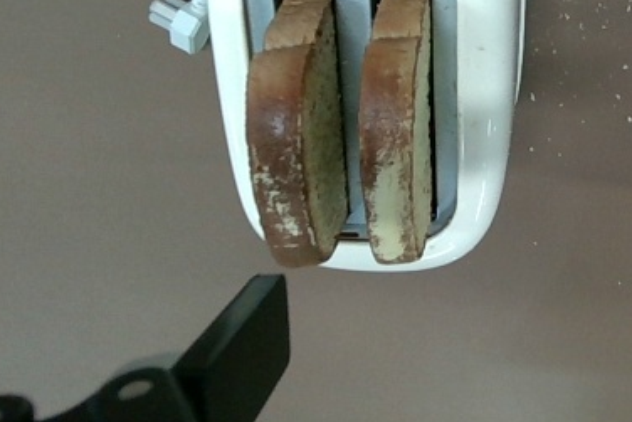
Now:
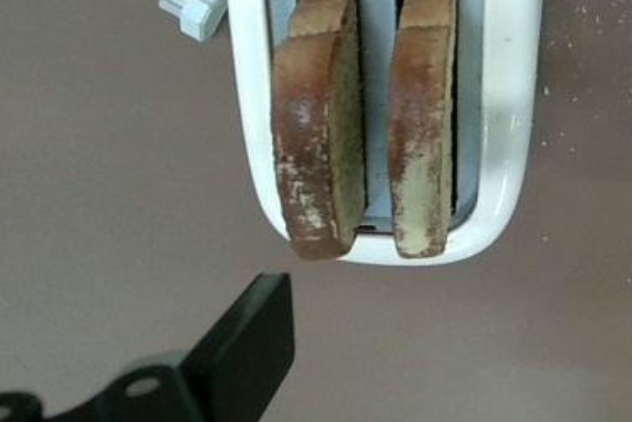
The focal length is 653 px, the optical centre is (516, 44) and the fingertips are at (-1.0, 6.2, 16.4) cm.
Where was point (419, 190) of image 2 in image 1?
[391, 197]
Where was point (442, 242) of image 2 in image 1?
[419, 248]
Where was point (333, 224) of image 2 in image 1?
[310, 232]
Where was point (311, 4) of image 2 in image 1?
[287, 17]
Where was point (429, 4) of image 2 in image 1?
[400, 15]
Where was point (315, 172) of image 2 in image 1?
[290, 181]
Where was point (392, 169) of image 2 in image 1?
[365, 177]
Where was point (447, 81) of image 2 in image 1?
[419, 90]
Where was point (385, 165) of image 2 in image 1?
[359, 173]
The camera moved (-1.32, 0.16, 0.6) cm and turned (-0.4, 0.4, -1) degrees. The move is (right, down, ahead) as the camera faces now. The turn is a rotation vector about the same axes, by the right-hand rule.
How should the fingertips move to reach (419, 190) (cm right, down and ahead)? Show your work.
Same point in image 1: (391, 197)
Lens distortion: small
Corrected for the turn = (391, 197) rotated by (0.4, -0.4, 1) degrees = (384, 190)
Disparity in x = 384 - 419 = -35 px
Pixels from centre = 384 - 516 = -132 px
Depth = (focal length * move right - pixels from centre * move ahead) / disparity = (653 * (-1.32) - (-132) * 0.6) / (-35) = (-861.96 - (-79.2)) / (-35) = -782.76 / (-35) = 22.4 cm
Right of the camera = (x - centre x) * depth / focal length = (419 - 516) * 22.4 / 653 = -3.3 cm
Down from the camera = (y - centre y) * depth / focal length = (190 - 44) * 22.4 / 653 = 5.0 cm
Offset = (right, down, depth) - fingertips = (-3.3, 5.0, 22.4) - (-1.0, 6.2, 16.4) = (-2.3, -1.2, 6.0) cm
Between the fingers? no
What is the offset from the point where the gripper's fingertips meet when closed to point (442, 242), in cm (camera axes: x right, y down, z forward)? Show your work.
Same point in image 1: (419, 248)
Lens distortion: small
Corrected for the turn = (419, 248) rotated by (0.4, -0.4, 1) degrees = (411, 241)
Disparity in x = 411 - 442 = -31 px
Pixels from centre = 411 - 516 = -105 px
Depth = (focal length * move right - pixels from centre * move ahead) / disparity = (653 * (-1.32) - (-105) * 0.6) / (-31) = (-861.96 - (-63)) / (-31) = -798.96 / (-31) = 25.8 cm
Right of the camera = (x - centre x) * depth / focal length = (442 - 516) * 25.8 / 653 = -2.9 cm
Down from the camera = (y - centre y) * depth / focal length = (242 - 44) * 25.8 / 653 = 7.8 cm
Offset = (right, down, depth) - fingertips = (-2.9, 7.8, 25.8) - (-1.0, 6.2, 16.4) = (-1.9, 1.6, 9.4) cm
Between the fingers? no
